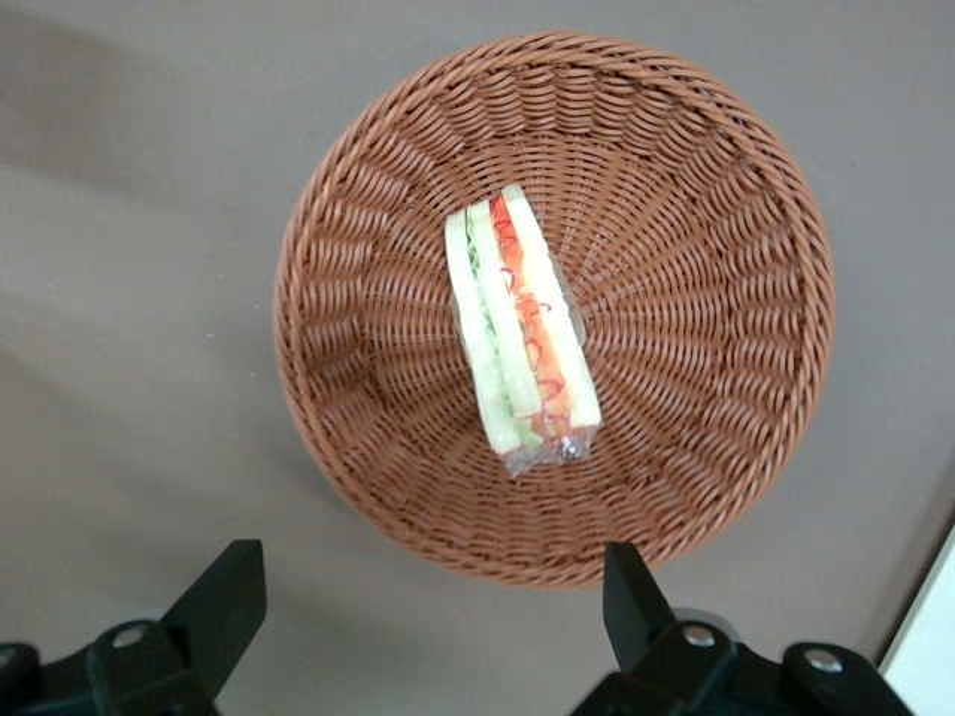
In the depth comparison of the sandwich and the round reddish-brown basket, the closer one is the sandwich.
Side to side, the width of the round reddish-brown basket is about 29.0 cm.
